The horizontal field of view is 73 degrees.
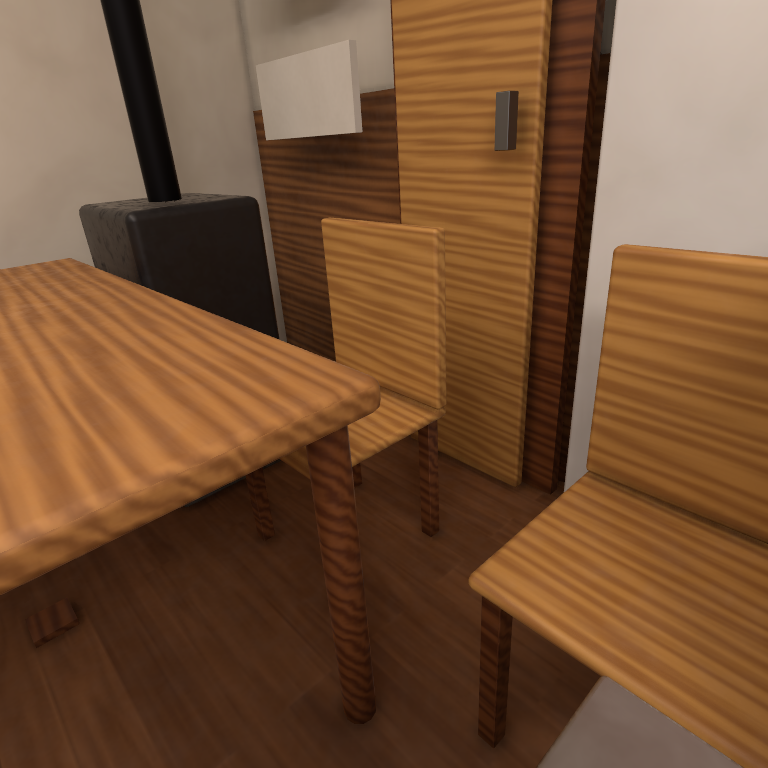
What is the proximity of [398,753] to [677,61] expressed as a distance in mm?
1434

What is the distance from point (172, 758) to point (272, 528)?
25.33 inches

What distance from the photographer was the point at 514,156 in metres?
1.36

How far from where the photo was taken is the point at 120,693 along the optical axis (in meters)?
1.17

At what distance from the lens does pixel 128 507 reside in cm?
54.4

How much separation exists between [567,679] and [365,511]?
0.76m

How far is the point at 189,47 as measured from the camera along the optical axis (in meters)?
2.15

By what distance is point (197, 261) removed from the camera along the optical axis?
164.7 centimetres

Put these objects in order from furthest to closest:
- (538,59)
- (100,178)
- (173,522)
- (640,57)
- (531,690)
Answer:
(100,178)
(173,522)
(538,59)
(531,690)
(640,57)

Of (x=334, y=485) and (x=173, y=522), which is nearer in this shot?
(x=334, y=485)

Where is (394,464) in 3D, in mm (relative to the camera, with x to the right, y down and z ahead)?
(39, 299, 1930)

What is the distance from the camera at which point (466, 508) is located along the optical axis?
167.8 cm

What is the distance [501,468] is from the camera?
5.807 feet

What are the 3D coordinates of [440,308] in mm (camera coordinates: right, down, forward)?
(138, -185, 1270)

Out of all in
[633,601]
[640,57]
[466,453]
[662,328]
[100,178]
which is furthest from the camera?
[100,178]

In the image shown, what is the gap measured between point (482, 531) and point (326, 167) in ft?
5.13

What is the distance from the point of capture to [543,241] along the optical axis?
1.43m

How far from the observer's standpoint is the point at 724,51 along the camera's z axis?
924 mm

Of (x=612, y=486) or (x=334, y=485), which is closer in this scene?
(x=334, y=485)

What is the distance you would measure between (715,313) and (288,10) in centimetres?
202.2

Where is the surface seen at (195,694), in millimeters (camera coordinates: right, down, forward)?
(-420, 692, 1156)

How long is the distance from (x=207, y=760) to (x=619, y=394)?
107.9 cm

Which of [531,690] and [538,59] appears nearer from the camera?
[531,690]
